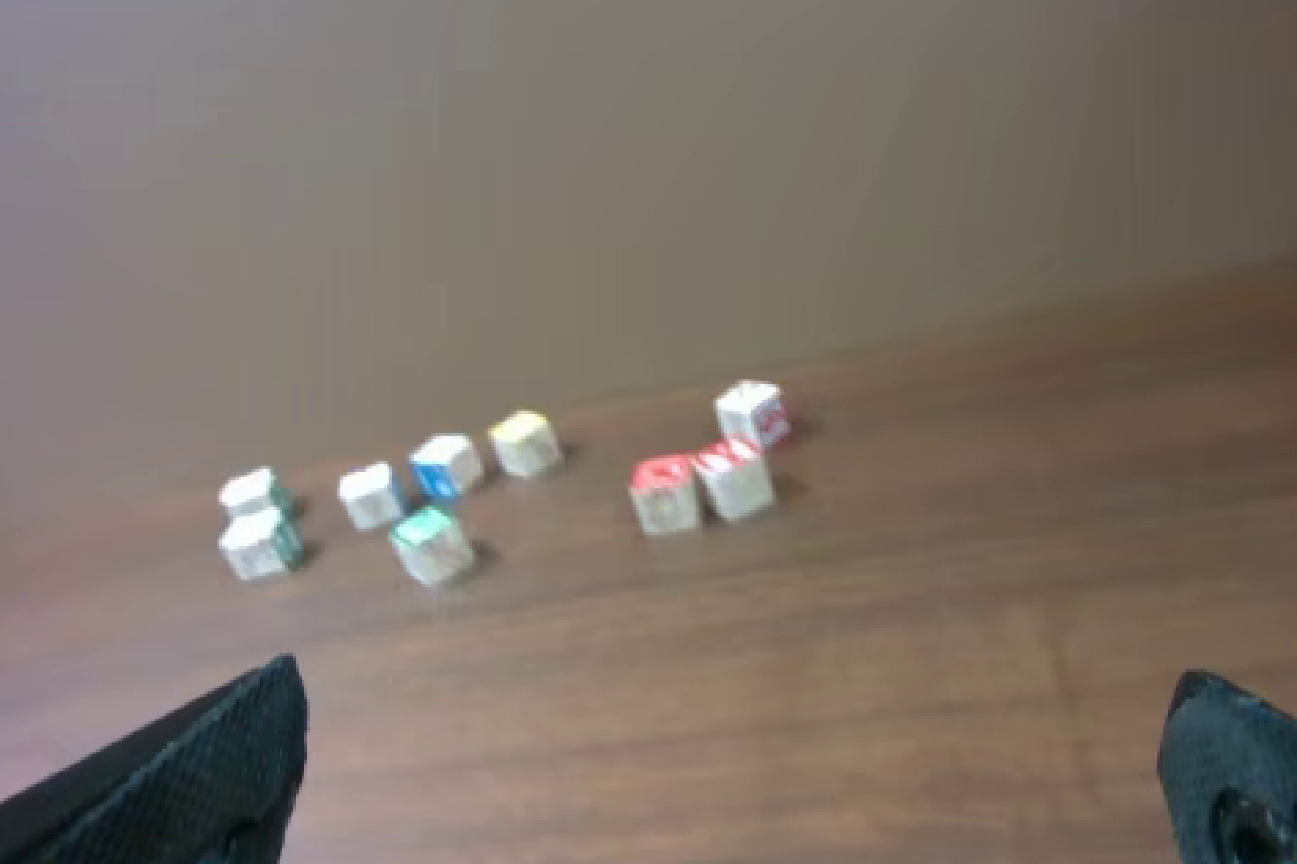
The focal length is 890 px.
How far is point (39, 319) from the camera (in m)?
0.649
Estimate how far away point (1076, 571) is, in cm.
37.0
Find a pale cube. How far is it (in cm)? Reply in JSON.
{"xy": [667, 497], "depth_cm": 46.7}
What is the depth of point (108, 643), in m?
0.520
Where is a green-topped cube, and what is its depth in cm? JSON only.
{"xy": [429, 541], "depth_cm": 48.1}
